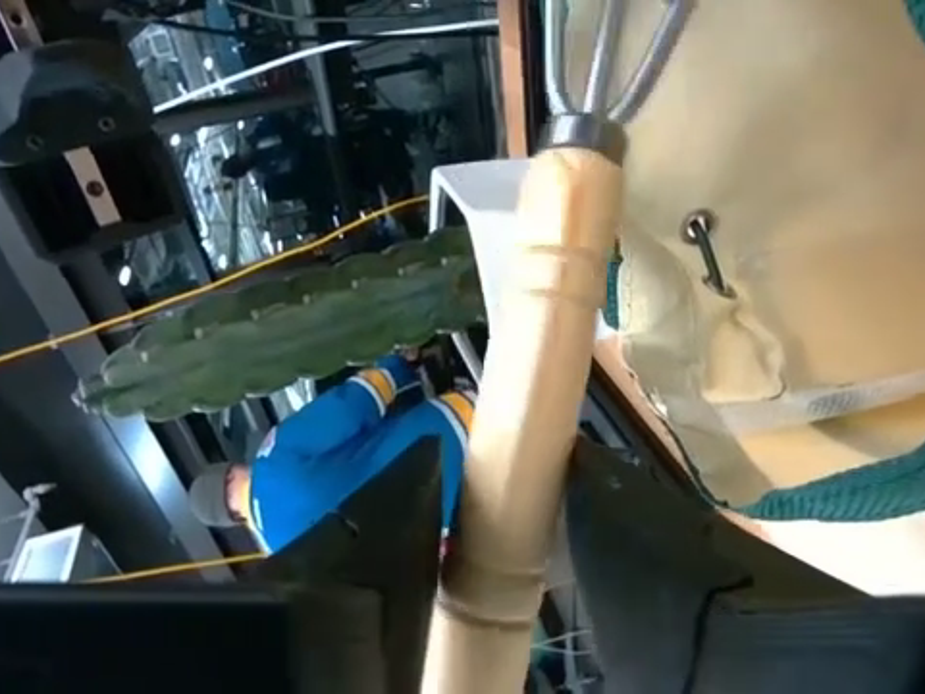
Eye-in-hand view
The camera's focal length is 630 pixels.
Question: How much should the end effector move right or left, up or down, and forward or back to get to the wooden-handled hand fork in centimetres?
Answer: From the current fingertip position, the wooden-handled hand fork is reached by moving 0.4 centimetres to the right, 2.2 centimetres up and 0.9 centimetres back.

